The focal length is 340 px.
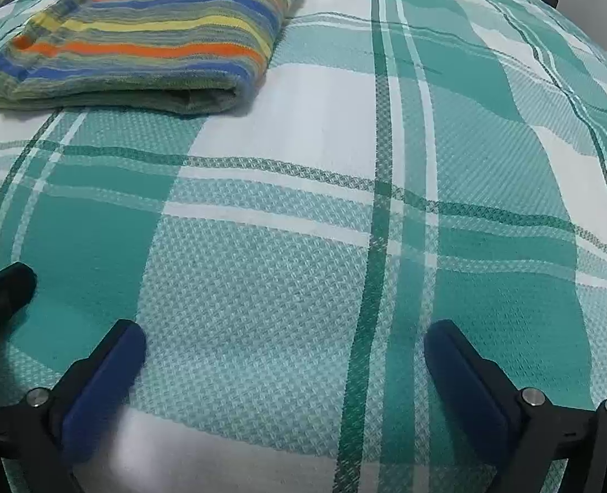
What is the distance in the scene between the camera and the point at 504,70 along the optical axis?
190 millimetres

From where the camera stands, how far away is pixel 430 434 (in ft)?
0.258

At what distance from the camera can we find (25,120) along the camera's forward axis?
13.5 centimetres

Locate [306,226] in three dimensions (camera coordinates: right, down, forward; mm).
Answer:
(1, -6, 109)

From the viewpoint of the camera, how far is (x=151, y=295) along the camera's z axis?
97 millimetres

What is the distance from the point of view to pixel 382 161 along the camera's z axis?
0.127m

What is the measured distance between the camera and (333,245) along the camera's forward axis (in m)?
0.106

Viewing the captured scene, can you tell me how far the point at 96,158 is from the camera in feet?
0.404

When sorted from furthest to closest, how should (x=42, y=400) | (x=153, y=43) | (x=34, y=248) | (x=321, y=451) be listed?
(x=153, y=43) → (x=34, y=248) → (x=321, y=451) → (x=42, y=400)

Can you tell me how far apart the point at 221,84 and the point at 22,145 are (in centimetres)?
11.3

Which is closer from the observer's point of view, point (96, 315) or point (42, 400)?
point (42, 400)

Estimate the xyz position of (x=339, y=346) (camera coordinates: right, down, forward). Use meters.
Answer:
(0.010, 0.028, 0.092)

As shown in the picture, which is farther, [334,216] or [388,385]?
[334,216]

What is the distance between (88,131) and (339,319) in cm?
14.1

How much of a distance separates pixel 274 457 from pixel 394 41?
232 millimetres

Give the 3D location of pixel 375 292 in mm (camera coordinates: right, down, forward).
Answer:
(22, 14, 100)

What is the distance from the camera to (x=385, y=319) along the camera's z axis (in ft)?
0.314

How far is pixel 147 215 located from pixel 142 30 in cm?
14.3

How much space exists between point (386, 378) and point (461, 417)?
0.024m

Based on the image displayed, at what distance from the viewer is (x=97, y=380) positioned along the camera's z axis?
67 mm

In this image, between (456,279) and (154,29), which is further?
(154,29)

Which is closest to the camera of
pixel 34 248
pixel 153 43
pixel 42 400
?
pixel 42 400

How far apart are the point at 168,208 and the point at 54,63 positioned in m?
0.153
